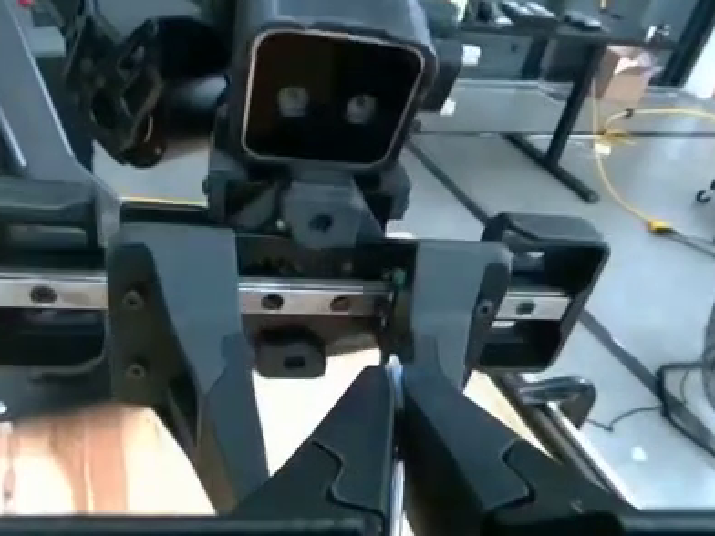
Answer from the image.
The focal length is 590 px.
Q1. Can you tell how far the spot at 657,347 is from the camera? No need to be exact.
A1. Looks like 213 cm.

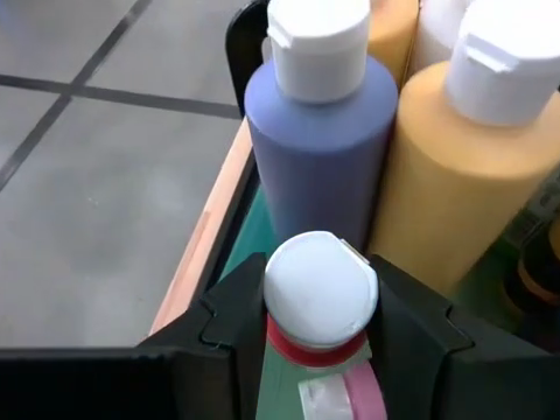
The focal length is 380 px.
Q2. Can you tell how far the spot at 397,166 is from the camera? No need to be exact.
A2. Looks like 12 cm.

